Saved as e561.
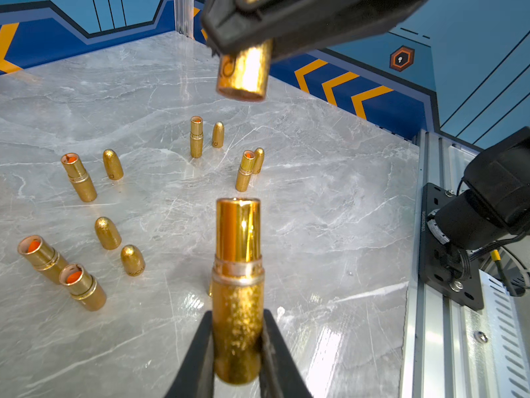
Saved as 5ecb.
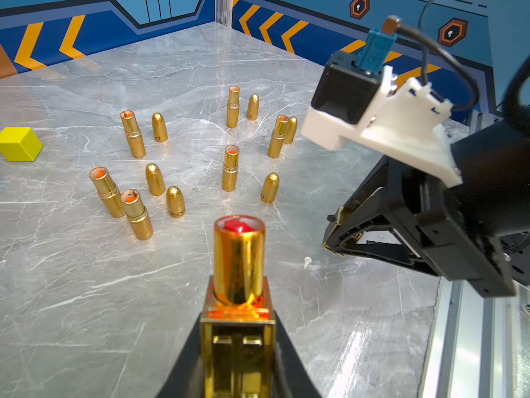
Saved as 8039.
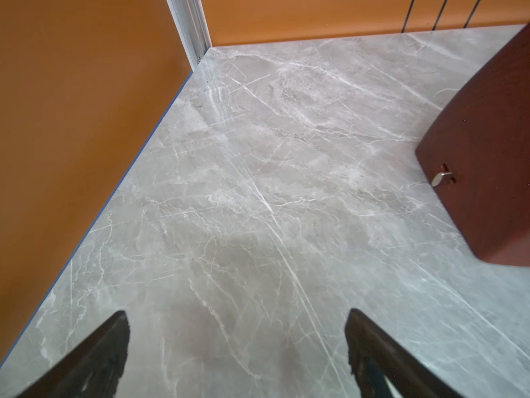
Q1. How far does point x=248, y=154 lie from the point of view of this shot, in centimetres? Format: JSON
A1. {"estimate_cm": 24.9}

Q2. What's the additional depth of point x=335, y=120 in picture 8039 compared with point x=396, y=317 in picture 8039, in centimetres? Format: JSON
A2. {"estimate_cm": 9.9}

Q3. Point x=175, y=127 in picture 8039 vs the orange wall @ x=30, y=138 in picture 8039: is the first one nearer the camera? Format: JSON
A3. {"estimate": false}

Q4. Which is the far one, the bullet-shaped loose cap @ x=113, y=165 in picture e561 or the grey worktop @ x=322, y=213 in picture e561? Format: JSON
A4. {"estimate": "grey worktop"}

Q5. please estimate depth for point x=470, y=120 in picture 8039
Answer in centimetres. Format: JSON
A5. {"estimate_cm": 16.5}

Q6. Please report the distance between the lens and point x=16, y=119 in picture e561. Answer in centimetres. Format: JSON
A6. {"estimate_cm": 29.0}

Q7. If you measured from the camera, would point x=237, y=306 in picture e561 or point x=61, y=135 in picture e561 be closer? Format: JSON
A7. {"estimate": "point x=237, y=306 in picture e561"}

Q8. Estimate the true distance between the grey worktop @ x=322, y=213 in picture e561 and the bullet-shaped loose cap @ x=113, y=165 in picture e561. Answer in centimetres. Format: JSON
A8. {"estimate_cm": 29.0}

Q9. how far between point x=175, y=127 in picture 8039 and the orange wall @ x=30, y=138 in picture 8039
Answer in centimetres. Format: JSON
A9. {"estimate_cm": 15.1}

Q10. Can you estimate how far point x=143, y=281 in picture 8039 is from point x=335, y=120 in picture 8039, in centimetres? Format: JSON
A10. {"estimate_cm": 24.8}

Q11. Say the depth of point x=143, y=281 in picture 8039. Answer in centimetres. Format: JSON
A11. {"estimate_cm": 18.7}

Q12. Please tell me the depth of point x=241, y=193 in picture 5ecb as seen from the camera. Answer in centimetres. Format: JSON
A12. {"estimate_cm": 29.0}

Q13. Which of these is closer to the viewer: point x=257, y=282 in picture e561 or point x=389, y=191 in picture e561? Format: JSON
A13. {"estimate": "point x=257, y=282 in picture e561"}

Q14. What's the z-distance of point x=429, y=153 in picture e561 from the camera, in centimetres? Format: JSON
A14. {"estimate_cm": 51.3}

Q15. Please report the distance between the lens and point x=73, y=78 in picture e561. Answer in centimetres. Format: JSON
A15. {"estimate_cm": 37.8}

